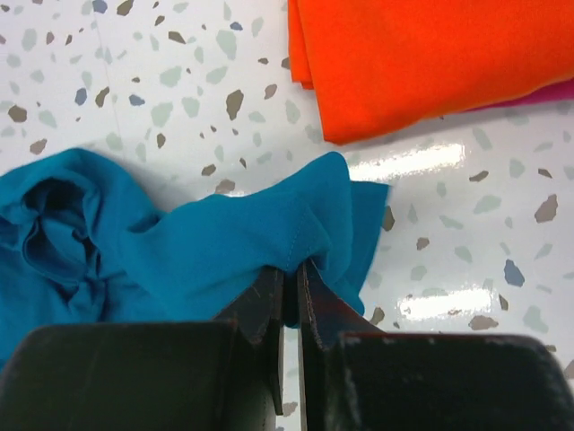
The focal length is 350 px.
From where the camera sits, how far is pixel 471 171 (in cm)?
26.5

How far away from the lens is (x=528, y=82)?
190mm

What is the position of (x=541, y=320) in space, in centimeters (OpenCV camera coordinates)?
(18.6, 7.4, 26.3)

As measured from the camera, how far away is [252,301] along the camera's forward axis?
3.67 inches

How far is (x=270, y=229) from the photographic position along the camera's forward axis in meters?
0.135

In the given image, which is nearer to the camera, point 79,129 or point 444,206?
point 444,206

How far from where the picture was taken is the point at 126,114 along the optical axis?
1.024 ft

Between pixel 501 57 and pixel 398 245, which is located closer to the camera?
pixel 501 57

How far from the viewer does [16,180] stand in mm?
288

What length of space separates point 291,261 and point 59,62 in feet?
1.080

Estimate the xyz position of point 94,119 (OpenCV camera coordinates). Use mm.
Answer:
(-182, -92, 318)

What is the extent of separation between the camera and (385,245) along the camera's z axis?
0.917 feet

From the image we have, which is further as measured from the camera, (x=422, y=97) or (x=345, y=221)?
(x=422, y=97)

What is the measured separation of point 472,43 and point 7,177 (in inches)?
13.95

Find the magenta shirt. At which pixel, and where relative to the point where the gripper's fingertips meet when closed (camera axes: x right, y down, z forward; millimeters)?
(556, 92), offset (167, -99, 71)

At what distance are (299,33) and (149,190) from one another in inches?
7.13

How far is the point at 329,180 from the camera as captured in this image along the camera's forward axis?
0.477 feet

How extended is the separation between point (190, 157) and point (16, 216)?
0.484 feet

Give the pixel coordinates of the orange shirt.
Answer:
[430, 54]
